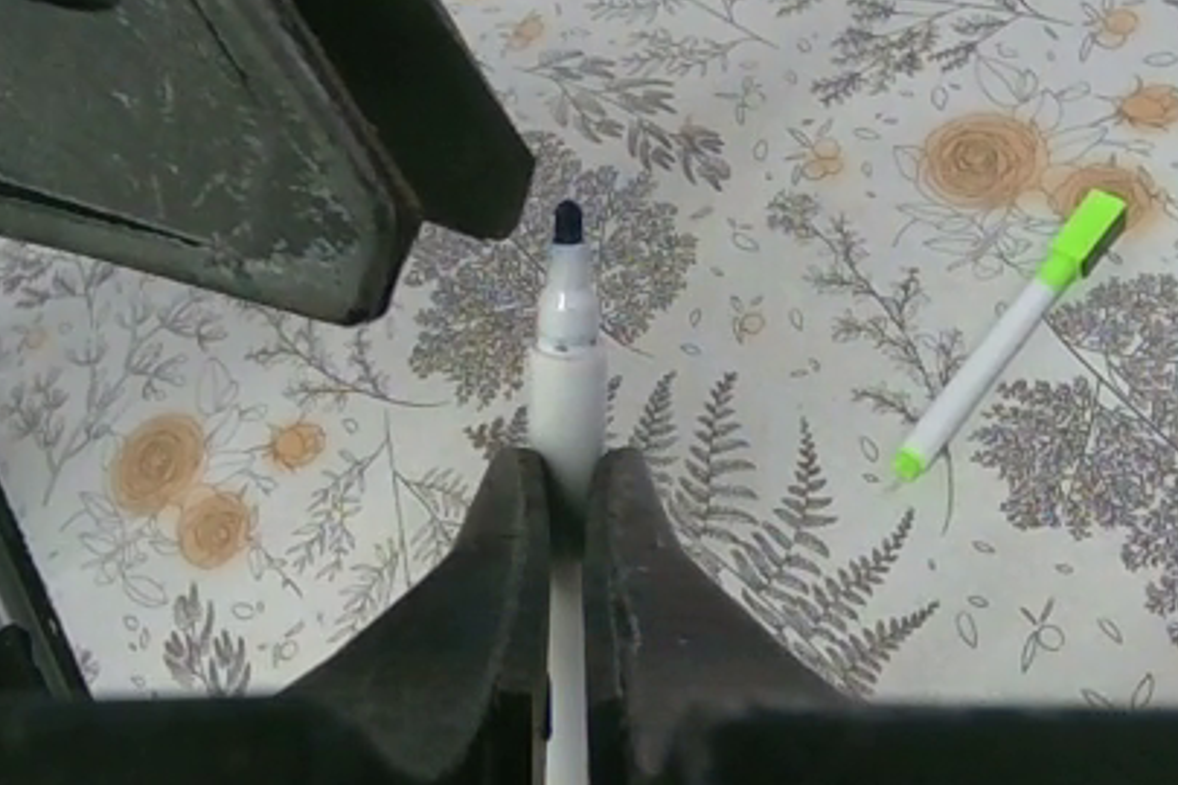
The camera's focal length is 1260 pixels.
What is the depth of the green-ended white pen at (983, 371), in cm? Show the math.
Physical size ≈ 10.7 cm
Edge pixels: (902, 480), (1113, 199)
Apparent size = √((1113 − 902)² + (480 − 199)²) = 351 px
Distance = focal length × physical size ÷ apparent size = 1260 × 10.7 ÷ 351 = 38.4 cm
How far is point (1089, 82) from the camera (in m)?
0.41
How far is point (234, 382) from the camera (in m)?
0.46
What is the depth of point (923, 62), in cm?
44.0
